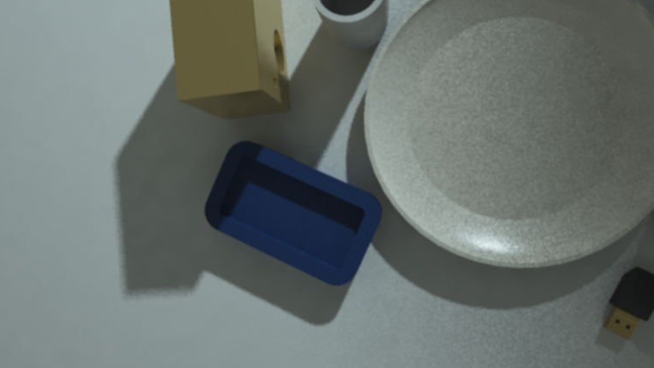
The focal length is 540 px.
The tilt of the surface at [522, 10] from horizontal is 23 degrees.
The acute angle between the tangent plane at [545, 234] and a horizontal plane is 26 degrees.
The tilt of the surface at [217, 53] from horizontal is 0 degrees.
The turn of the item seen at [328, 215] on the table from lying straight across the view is 24 degrees.
